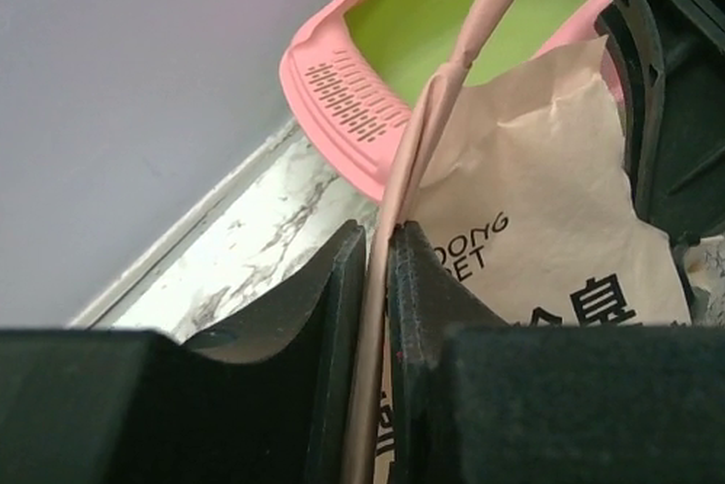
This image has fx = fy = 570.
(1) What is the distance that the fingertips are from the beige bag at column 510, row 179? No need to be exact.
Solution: Around 5 centimeters, I'd say.
